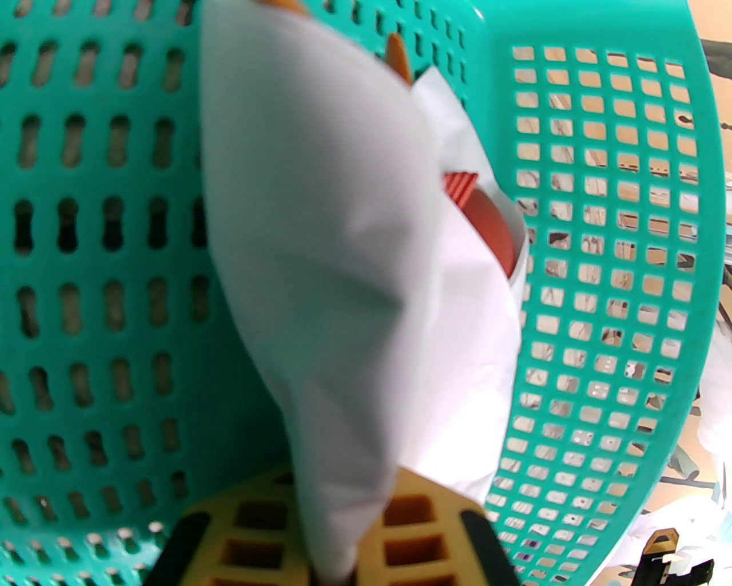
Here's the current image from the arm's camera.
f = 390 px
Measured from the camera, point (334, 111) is 1.7 inches away.
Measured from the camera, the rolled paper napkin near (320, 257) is 1.8 inches away.
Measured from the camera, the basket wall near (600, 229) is 4.1 inches away.
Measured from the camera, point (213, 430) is 3.1 inches away.
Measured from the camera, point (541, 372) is 4.9 inches away.
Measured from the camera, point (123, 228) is 2.4 inches away.
